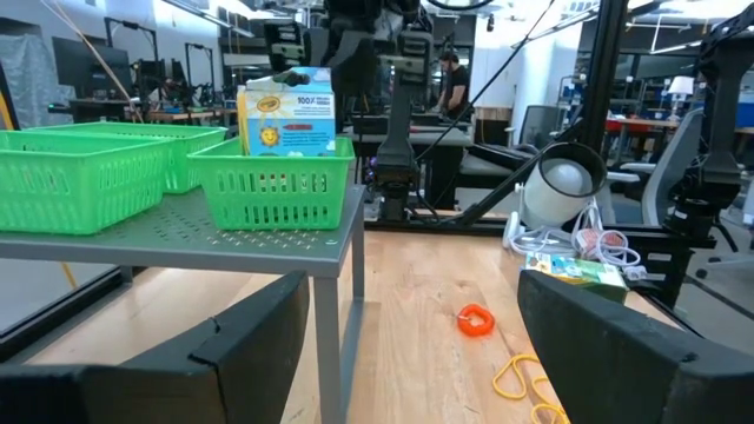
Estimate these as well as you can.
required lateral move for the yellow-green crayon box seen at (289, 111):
left
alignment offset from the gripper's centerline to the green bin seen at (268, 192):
93 millimeters left, then 24 millimeters down
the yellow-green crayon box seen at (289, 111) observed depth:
301 millimeters
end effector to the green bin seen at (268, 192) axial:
172 millimeters
